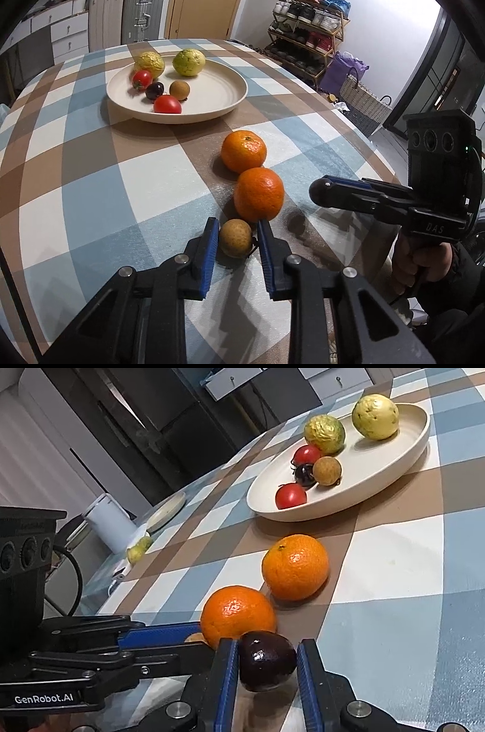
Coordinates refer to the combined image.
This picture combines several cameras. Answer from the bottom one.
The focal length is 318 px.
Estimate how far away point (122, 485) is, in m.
3.021
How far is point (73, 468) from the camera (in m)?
3.046
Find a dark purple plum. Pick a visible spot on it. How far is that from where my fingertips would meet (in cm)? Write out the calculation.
Where the fingertips would meet: pixel (268, 660), depth ≈ 12.9 cm
Dark purple plum: pixel (267, 660), depth ≈ 12.1 cm
Ahead = object depth - fingertip depth = 12.1 - 12.9 = -0.8 cm
Right of the fingertips ≈ 0.0 cm
Down from the fingertips ≈ -0.2 cm
Distance = √(ahead² + right² + down²) = √((-0.8)² + 0.0² + (-0.2)²) = 0.8 cm
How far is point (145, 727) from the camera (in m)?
0.071
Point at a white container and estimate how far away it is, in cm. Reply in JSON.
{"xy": [111, 524], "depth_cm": 112.9}
